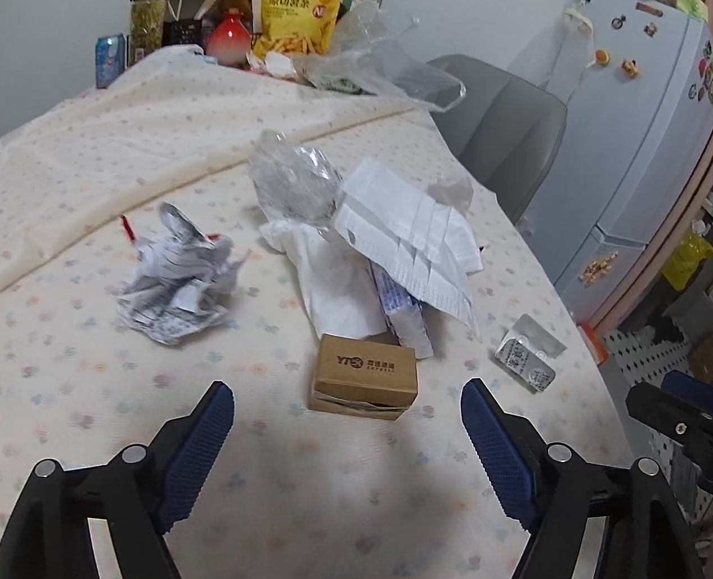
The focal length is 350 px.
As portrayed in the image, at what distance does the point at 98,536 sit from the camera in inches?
3.39

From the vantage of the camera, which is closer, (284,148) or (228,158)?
(284,148)

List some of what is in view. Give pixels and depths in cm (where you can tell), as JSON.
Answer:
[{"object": "white fridge", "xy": [642, 131]}, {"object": "crumpled printed paper", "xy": [175, 276], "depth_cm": 14.0}, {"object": "silver pill blister", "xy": [527, 355], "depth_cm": 19.7}, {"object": "red vase", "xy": [228, 38], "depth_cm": 57.3}, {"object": "small brown cardboard box", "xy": [363, 375], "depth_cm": 14.9}, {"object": "flowered tablecloth", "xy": [65, 383], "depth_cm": 12.8}]

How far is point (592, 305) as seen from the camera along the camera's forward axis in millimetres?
1242

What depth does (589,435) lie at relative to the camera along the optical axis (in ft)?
0.606

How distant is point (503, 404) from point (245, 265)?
0.187m

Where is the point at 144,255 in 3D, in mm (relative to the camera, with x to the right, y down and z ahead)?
(-98, -16, 138)

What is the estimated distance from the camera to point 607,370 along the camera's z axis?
1331 mm

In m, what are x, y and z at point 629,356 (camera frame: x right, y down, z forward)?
(1.537, 0.366, 1.456)

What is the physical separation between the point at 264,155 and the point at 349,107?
0.296m

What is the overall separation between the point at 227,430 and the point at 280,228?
0.144 m

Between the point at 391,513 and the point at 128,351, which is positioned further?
the point at 128,351

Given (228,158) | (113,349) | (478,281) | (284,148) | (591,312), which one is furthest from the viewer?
(591,312)

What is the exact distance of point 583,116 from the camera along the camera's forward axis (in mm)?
890

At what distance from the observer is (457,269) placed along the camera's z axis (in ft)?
0.630

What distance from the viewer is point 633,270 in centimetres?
112.0

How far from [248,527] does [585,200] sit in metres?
1.251

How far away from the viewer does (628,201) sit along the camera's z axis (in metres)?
0.803
